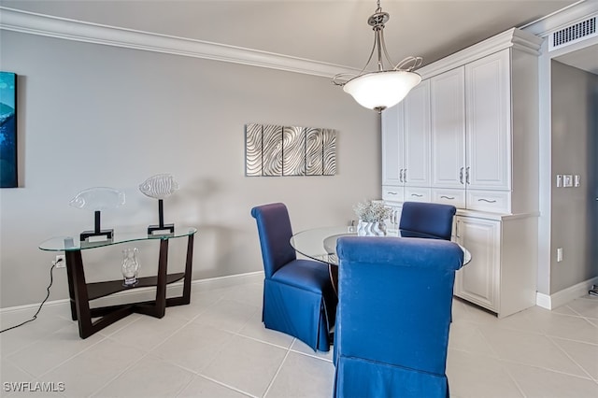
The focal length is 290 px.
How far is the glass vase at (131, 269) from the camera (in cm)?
251.2
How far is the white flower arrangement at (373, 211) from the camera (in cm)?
200.0
